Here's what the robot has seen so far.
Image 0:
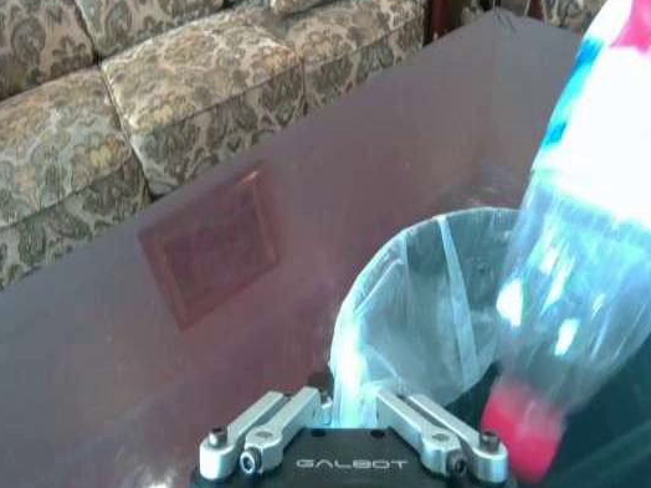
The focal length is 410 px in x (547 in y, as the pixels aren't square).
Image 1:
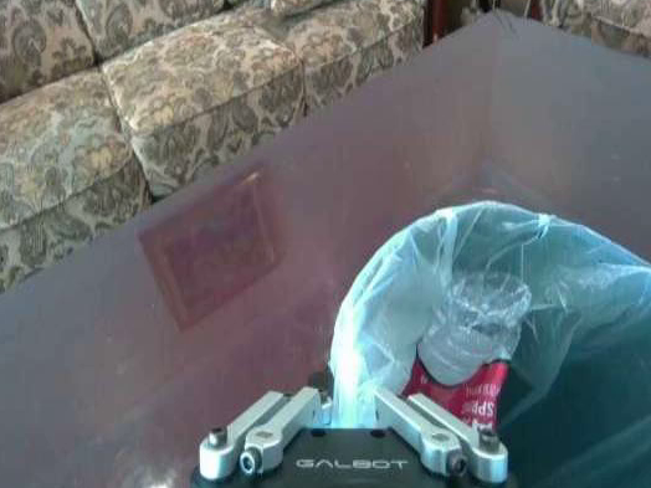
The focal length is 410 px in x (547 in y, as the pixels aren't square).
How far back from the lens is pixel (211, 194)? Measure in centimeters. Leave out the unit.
84.5
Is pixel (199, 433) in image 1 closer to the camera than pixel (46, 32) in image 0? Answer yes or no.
Yes
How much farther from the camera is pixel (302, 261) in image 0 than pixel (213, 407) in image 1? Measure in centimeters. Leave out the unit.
14.6
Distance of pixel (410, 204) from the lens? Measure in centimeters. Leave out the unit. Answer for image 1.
74.2
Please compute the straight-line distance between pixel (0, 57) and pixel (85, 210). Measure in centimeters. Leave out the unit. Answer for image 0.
61.8
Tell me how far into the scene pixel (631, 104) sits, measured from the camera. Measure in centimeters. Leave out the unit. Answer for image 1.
84.4
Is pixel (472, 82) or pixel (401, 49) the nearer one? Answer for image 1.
pixel (472, 82)
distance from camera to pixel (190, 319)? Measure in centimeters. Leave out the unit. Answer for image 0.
63.7
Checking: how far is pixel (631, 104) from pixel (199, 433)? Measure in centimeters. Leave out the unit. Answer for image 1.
94.8
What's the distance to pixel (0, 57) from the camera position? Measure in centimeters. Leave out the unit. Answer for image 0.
130.8
